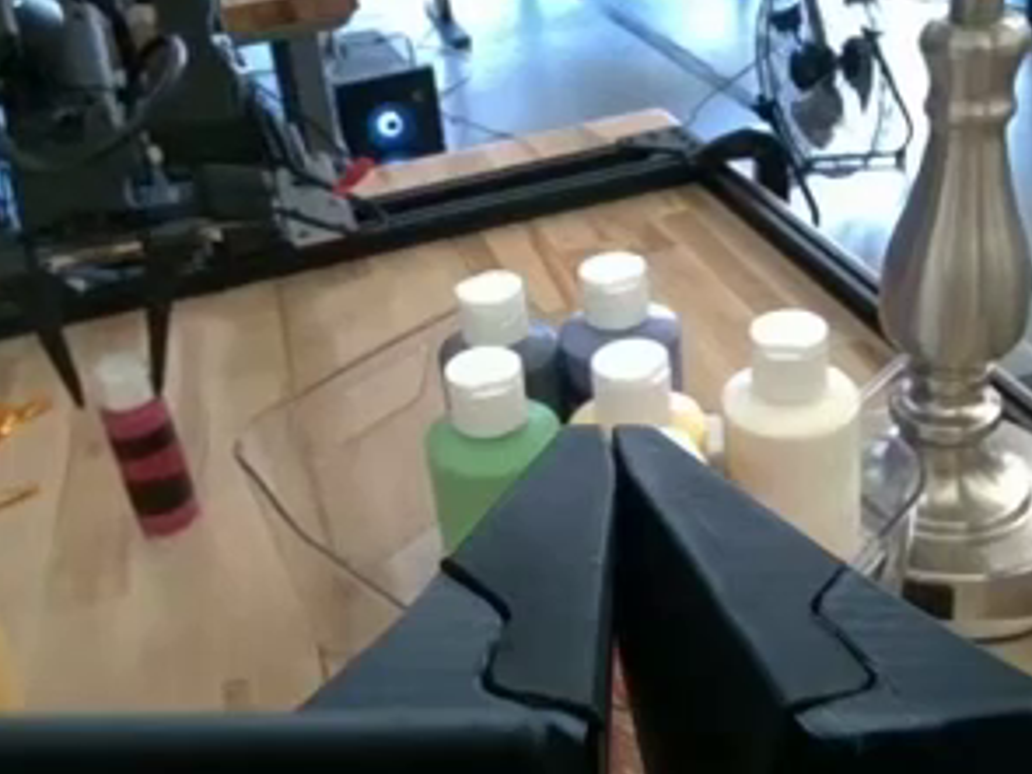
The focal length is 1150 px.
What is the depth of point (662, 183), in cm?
92.6
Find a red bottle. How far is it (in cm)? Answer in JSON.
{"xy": [134, 415], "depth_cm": 58.6}
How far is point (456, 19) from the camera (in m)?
4.296
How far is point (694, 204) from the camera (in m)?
0.895
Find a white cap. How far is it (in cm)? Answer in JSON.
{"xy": [484, 383], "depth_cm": 39.2}
